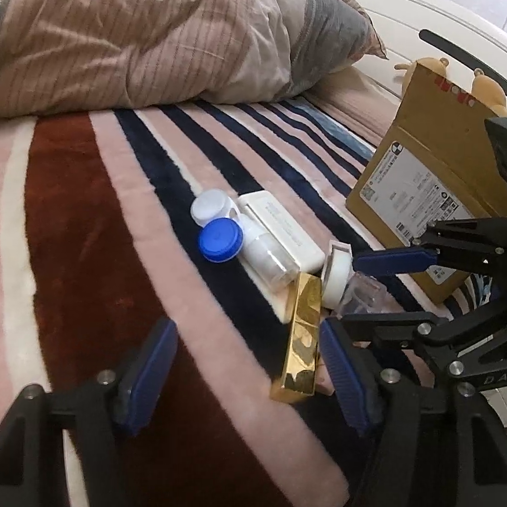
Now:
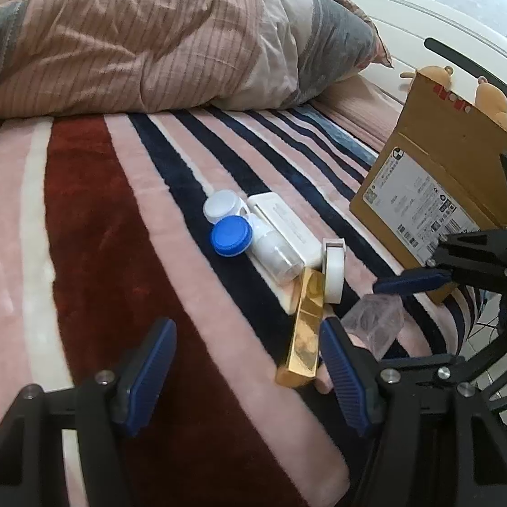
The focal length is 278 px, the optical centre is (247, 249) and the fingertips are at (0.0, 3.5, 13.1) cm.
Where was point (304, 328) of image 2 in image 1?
[301, 339]
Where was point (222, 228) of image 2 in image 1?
[211, 231]
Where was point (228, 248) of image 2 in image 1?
[217, 253]
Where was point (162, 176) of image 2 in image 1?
[147, 176]
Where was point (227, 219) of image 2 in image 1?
[216, 221]
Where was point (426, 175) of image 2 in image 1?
[427, 171]
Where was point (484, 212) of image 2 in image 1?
[486, 209]
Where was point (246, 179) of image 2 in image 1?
[237, 175]
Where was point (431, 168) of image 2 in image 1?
[431, 164]
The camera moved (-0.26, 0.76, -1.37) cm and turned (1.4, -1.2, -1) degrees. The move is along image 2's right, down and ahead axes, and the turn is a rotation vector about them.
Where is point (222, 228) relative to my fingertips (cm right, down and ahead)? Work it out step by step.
Match in image 1: (211, 231)
Lens distortion: small
Corrected for the turn = (211, 231) rotated by (-1.4, 1.2, 1) degrees = (217, 237)
Parallax in y = 237 − 228 = 9 px, too small to triangulate
Estimated depth ≈ 20.0 cm
Right of the camera = (x − centre x) × depth / focal length = (222 − 247) × 20.0 / 278 = -1.8 cm
Down from the camera = (y − centre y) × depth / focal length = (228 − 249) × 20.0 / 278 = -1.5 cm
Offset = (right, down, depth) − fingertips = (-1.8, -1.5, 20.0) − (0.0, 3.5, 13.1) = (-1.8, -5.0, 6.9) cm
Would the fingertips close on that exact spot? no
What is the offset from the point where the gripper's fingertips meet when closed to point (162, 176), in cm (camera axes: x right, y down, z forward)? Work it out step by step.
Match in image 1: (147, 176)
Lens distortion: small
Corrected for the turn = (147, 176) rotated by (-1.4, 1.2, 1) degrees = (155, 182)
Parallax in x = 155 − 162 = -7 px, too small to triangulate
Estimated depth ≈ 24.0 cm
Right of the camera ≈ -7.8 cm
Down from the camera ≈ -6.6 cm
Offset = (right, down, depth) − fingertips = (-7.8, -6.6, 24.0) − (0.0, 3.5, 13.1) = (-7.8, -10.1, 10.9) cm
Would the fingertips close on that exact spot? no
